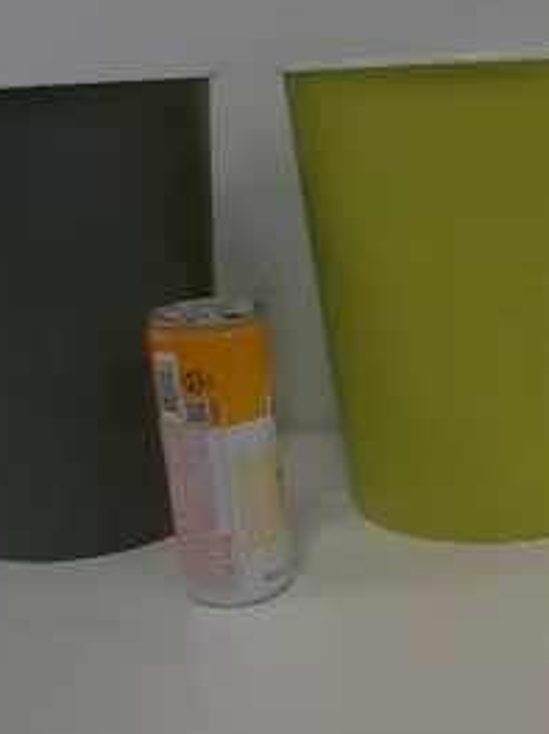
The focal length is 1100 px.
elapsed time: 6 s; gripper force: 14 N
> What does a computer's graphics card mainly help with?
Rendering images and video
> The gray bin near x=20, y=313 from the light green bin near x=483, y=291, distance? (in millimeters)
214 millimeters
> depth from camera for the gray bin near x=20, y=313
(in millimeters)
535 millimeters
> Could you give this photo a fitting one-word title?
Between
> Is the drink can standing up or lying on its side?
The can is standing upright.
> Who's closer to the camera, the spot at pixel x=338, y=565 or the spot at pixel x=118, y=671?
The spot at pixel x=118, y=671
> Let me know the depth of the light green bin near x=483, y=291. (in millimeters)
508 millimeters
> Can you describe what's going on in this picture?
A slim drink can with an orange top section and a paler lower part stands on a whitish surface. Behind it are two large bin-like containers, a dark gray one on the left and a yellow-green one on the right, against a plain pale wall.
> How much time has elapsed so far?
6 seconds
